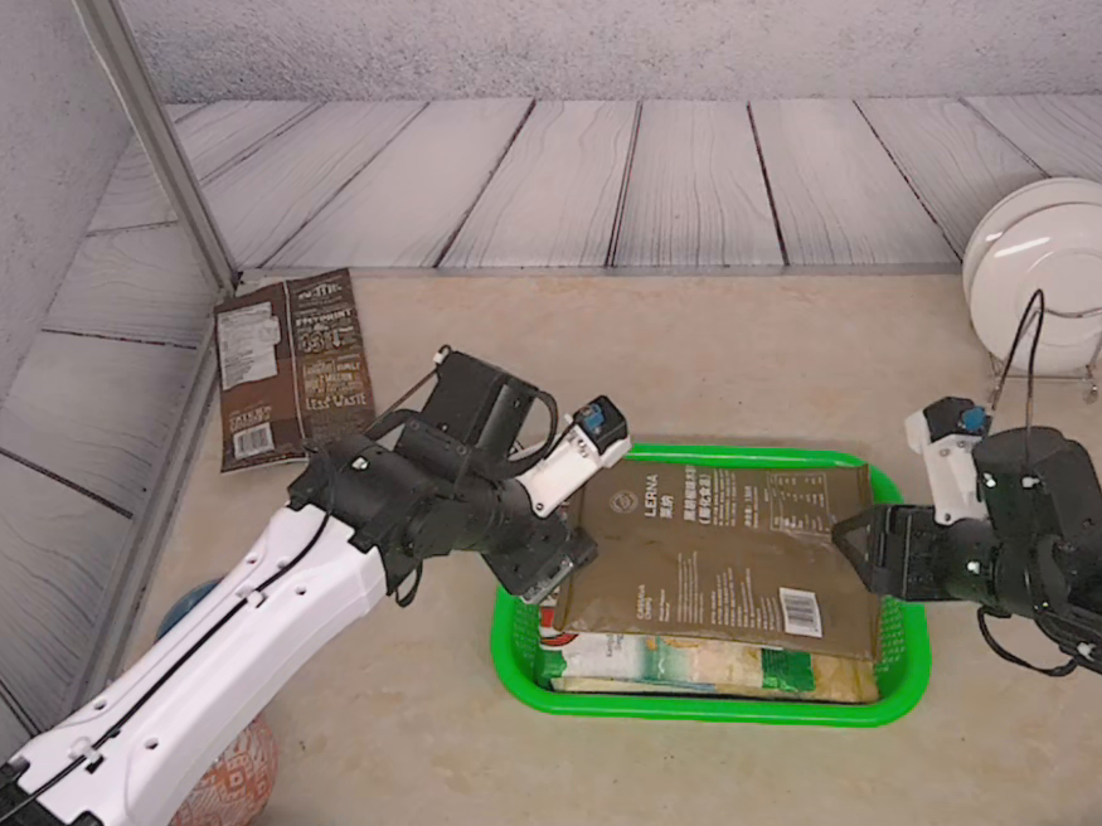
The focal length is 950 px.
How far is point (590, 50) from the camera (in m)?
1.030
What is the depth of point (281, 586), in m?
0.486
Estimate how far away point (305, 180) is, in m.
1.167
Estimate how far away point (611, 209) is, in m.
1.194
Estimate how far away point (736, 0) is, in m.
0.988
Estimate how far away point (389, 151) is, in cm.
112.8
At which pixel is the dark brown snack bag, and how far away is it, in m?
(300, 330), 1.155 m
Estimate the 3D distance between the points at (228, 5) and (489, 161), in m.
0.323
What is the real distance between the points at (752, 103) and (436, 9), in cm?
36.2
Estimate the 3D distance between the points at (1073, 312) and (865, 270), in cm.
30.0
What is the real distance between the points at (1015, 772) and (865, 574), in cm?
30.8
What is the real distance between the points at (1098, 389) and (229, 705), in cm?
97.3
